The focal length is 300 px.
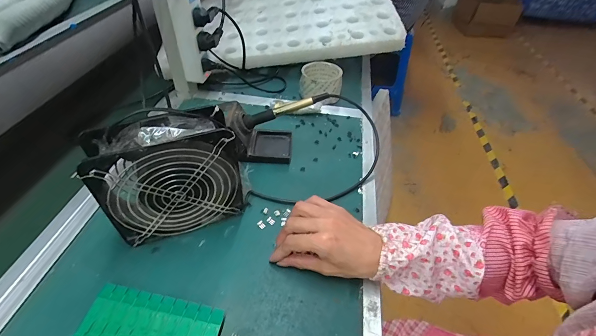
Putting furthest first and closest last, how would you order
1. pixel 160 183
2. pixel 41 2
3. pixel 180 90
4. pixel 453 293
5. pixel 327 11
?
pixel 41 2
pixel 327 11
pixel 180 90
pixel 453 293
pixel 160 183

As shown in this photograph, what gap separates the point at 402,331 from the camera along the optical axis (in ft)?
1.489

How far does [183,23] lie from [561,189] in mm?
2152

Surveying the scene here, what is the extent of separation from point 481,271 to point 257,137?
0.376 meters

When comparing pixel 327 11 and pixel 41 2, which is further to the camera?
pixel 41 2

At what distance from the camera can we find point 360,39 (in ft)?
2.129

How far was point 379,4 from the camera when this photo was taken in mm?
700

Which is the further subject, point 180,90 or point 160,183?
point 180,90

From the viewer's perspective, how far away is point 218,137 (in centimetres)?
31.5

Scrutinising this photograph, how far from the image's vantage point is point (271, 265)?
0.365m

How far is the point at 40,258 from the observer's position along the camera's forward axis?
0.353 meters

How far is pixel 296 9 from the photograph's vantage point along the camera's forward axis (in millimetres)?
732

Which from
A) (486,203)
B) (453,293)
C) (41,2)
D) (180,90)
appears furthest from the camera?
(486,203)

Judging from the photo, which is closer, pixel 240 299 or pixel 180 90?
pixel 240 299

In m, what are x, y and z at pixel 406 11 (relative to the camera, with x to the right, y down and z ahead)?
(0.607, -0.876, 1.654)

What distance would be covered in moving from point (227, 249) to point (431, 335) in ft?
1.158

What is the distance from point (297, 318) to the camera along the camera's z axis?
1.062 ft

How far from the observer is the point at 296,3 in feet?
2.468

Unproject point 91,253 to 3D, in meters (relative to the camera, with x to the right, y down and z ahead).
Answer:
(-0.256, 0.107, 0.367)

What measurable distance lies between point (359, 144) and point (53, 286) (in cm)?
47.1

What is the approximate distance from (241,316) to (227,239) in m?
0.098

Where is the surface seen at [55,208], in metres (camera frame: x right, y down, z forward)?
(-0.321, 0.053, 0.391)

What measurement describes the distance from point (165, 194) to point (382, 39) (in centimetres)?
54.4
